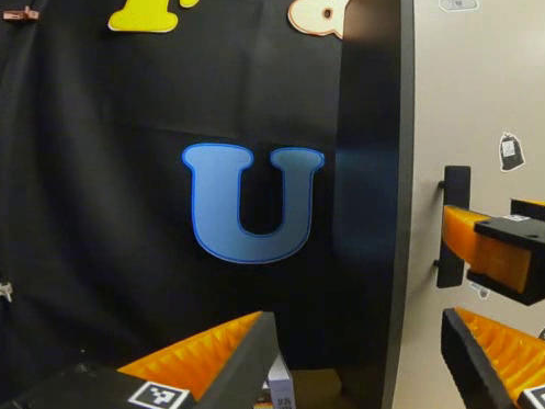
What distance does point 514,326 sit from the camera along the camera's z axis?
0.384 meters

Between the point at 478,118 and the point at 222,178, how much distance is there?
0.563m

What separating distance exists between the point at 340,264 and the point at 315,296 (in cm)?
24.2

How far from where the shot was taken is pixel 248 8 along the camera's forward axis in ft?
2.476

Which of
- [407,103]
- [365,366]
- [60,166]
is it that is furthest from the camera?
[60,166]

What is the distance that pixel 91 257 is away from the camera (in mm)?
757

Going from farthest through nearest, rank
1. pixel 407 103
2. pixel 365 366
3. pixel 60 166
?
pixel 60 166
pixel 365 366
pixel 407 103

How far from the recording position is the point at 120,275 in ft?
2.526

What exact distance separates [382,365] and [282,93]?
2.192 feet

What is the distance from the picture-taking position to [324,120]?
2.622ft

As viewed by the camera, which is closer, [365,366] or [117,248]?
[365,366]

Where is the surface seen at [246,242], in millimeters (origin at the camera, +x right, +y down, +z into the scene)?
(-62, 100, 799)

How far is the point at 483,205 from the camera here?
1.152 ft

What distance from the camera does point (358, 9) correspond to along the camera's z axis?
0.515 metres

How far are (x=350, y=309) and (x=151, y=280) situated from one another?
1.529 feet

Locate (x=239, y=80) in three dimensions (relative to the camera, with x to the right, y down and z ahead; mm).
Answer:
(-87, -319, 767)

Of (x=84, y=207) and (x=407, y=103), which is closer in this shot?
(x=407, y=103)

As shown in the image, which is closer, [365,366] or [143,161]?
[365,366]

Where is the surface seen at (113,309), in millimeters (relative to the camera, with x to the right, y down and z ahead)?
(-405, 304, 777)

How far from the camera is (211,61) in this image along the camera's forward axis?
2.470 feet

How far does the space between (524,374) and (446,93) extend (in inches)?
13.59

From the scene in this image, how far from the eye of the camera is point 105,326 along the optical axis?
778 mm

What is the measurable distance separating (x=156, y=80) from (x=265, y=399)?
29.29 inches
